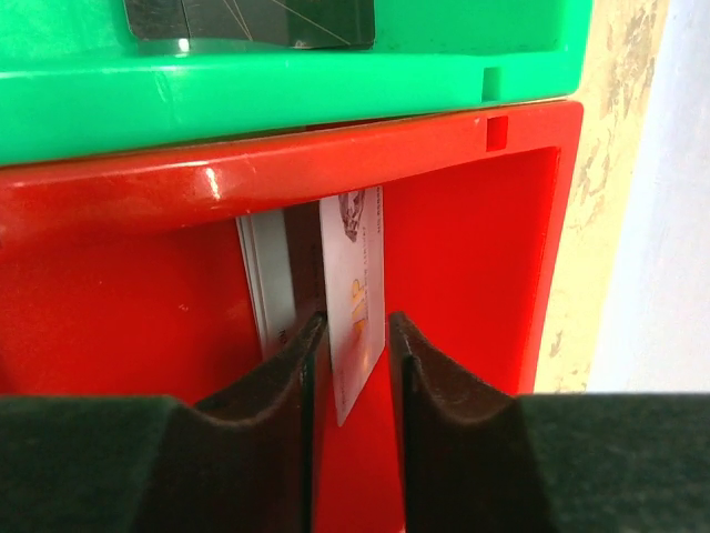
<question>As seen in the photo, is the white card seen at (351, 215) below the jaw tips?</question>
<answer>No.</answer>
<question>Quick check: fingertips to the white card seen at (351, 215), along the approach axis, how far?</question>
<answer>15 mm.</answer>
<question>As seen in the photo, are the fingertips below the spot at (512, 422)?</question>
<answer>No.</answer>
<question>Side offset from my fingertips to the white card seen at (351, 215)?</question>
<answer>2 mm to the left.</answer>
